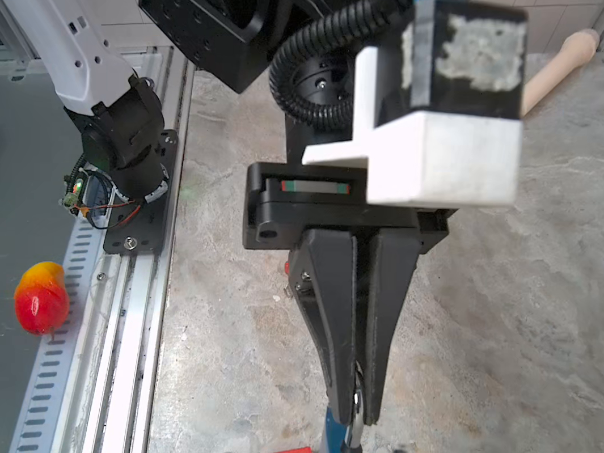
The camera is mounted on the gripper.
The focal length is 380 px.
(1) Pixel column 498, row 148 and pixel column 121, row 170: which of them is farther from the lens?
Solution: pixel column 121, row 170
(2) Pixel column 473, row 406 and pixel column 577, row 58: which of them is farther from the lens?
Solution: pixel column 577, row 58
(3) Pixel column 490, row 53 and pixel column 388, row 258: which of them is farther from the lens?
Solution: pixel column 388, row 258
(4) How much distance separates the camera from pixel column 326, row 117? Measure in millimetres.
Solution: about 182 millimeters
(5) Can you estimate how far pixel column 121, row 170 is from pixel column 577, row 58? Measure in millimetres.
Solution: about 708 millimeters
